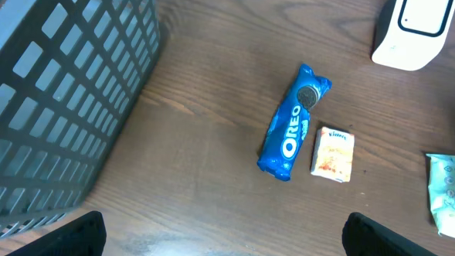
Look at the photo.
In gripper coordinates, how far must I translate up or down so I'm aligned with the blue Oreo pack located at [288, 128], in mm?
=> down 85 millimetres
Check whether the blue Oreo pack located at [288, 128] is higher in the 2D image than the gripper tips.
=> yes
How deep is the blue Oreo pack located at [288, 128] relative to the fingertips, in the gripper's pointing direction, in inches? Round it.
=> 11 inches
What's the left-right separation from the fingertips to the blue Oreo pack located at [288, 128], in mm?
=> right 101 millimetres
